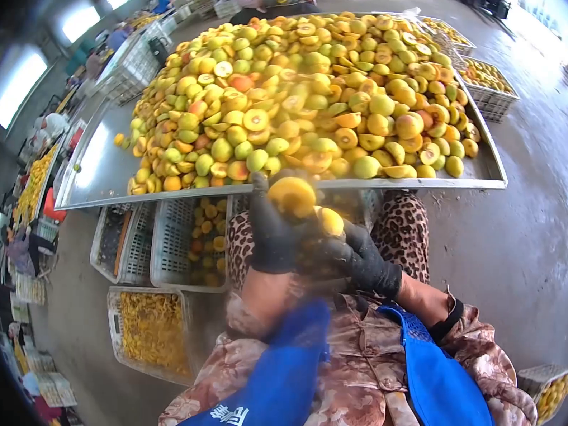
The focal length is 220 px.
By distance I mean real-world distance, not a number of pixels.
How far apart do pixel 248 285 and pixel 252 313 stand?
0.043 m

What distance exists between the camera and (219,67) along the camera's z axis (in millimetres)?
603

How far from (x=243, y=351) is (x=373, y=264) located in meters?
0.221

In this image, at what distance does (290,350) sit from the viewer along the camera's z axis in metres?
0.187

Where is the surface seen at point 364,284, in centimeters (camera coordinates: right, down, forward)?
(11.5, 10.5, 29.3)

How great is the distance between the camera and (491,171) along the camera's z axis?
439 mm

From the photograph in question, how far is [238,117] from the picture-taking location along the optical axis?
54.3 centimetres

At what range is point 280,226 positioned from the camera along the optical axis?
307 mm

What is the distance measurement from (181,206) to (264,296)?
0.806 meters

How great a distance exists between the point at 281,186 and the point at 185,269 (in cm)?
80.5

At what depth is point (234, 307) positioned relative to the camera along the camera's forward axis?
31.3 cm

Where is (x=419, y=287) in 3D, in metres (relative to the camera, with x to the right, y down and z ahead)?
(0.204, 0.115, 0.275)

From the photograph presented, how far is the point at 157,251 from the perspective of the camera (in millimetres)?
754

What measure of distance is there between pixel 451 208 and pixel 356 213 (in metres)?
0.478

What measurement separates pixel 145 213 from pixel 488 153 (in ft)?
4.639

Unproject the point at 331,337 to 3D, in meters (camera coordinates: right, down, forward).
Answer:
(0.061, 0.169, 0.258)

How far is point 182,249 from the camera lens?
3.036 feet

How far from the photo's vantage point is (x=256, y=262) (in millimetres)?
312
